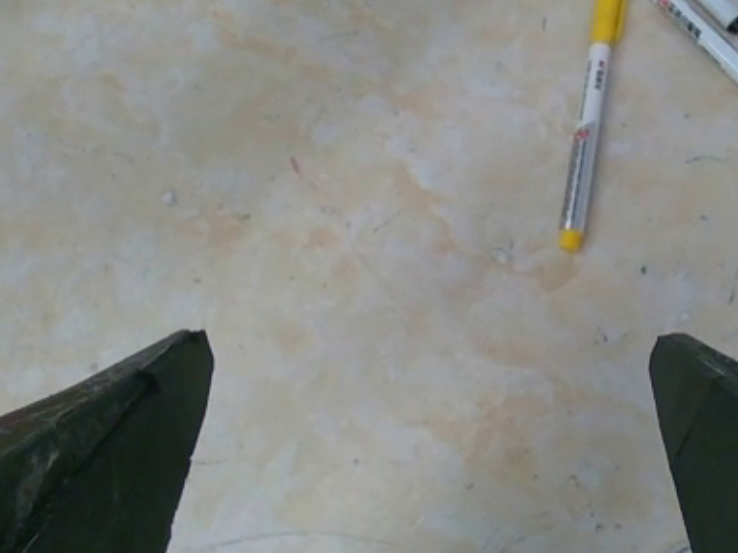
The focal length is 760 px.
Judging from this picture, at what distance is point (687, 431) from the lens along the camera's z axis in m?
0.127

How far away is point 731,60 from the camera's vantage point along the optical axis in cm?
31.9

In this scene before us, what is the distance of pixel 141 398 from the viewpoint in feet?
0.401

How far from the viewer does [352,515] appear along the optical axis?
32.7 cm

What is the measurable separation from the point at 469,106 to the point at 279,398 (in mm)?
163

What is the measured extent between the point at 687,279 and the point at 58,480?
27.7 centimetres

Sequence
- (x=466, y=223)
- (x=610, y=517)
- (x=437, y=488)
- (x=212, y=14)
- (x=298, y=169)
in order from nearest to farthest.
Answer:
1. (x=610, y=517)
2. (x=437, y=488)
3. (x=466, y=223)
4. (x=298, y=169)
5. (x=212, y=14)

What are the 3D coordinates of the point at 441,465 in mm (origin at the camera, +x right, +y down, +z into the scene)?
(31, 80, 322)

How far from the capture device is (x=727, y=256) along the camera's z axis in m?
0.309

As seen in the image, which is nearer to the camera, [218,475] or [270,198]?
[218,475]

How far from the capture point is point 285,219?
370 mm

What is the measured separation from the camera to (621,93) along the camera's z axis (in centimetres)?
34.0

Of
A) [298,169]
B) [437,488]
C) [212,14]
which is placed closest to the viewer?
[437,488]

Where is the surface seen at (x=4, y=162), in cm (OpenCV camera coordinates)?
(-19.5, -6.2, 42.6)

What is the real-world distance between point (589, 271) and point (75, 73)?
29.9 cm

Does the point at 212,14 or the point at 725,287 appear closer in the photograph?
the point at 725,287

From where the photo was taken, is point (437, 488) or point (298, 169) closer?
point (437, 488)

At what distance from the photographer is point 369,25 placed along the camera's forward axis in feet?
1.264

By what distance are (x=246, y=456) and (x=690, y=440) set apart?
0.827 feet

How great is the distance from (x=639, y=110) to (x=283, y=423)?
0.216 m

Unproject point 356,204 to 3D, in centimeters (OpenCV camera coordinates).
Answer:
(-0.5, -3.5, 36.2)

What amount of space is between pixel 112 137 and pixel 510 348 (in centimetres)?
23.8

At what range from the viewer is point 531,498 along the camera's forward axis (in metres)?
0.308
